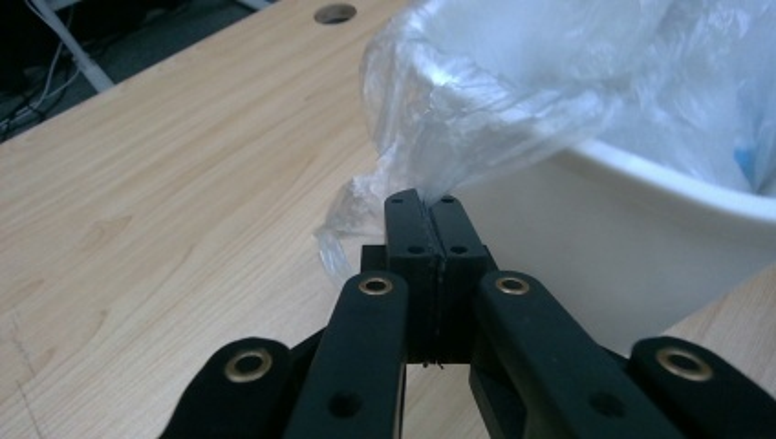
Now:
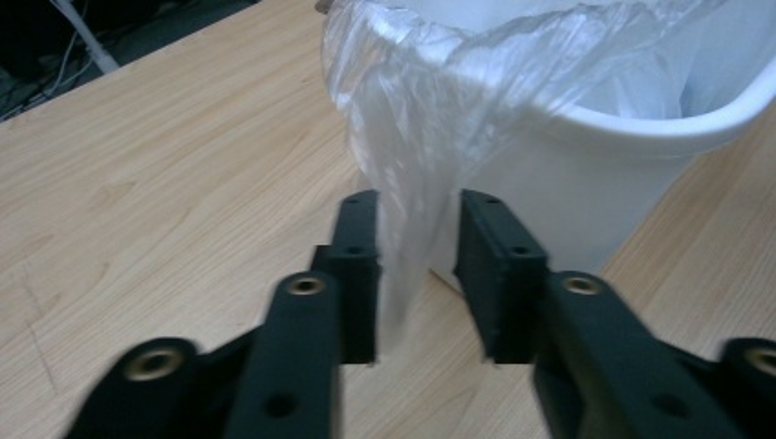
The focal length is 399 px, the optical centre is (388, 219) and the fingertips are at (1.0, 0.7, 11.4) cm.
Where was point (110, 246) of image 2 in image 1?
[107, 290]
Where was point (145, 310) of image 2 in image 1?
[149, 364]
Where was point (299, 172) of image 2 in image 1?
[309, 201]
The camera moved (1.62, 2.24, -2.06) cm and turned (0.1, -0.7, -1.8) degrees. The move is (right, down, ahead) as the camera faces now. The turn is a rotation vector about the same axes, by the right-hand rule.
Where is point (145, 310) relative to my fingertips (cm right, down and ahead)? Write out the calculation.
Same point in image 1: (149, 364)
Lens distortion: small
Corrected for the turn = (149, 364) rotated by (-0.1, 0.7, 1.8) degrees = (151, 356)
Shift in y = 356 - 310 = 46 px
Pixels from centre = 356 - 219 = 137 px
Depth = (focal length × move down - pixels from centre × move ahead) / shift = (399 × 2.24 - 137 × (-2.06)) / 46 = (893.76 - (-282.22)) / 46 = 1175.98 / 46 = 25.6 cm
Right of the camera ≈ -15.7 cm
Down from the camera ≈ 5.9 cm
From the fingertips = (right, down, depth) - fingertips = (-15.7, 5.9, 25.6) - (1.0, 0.7, 11.4) = (-16.7, 5.2, 14.2) cm
Would the fingertips close on that exact spot? no
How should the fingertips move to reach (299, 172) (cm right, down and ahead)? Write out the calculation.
Same point in image 1: (309, 201)
Lens distortion: small
Corrected for the turn = (309, 201) rotated by (-0.1, 0.7, 1.8) degrees = (315, 199)
Shift in y = 199 - 172 = 27 px
Pixels from centre = 199 - 219 = -20 px
Depth = (focal length × move down - pixels from centre × move ahead) / shift = (399 × 2.24 - (-20) × (-2.06)) / 27 = (893.76 - 41.2) / 27 = 852.56 / 27 = 31.6 cm
Right of the camera = (x - centre x) × depth / focal length = (299 - 388) × 31.6 / 399 = -7.0 cm
Down from the camera = (y - centre y) × depth / focal length = (172 - 219) × 31.6 / 399 = -3.7 cm
From the fingertips = (right, down, depth) - fingertips = (-7.0, -3.7, 31.6) - (1.0, 0.7, 11.4) = (-8.0, -4.4, 20.2) cm
Would the fingertips close on that exact spot? no
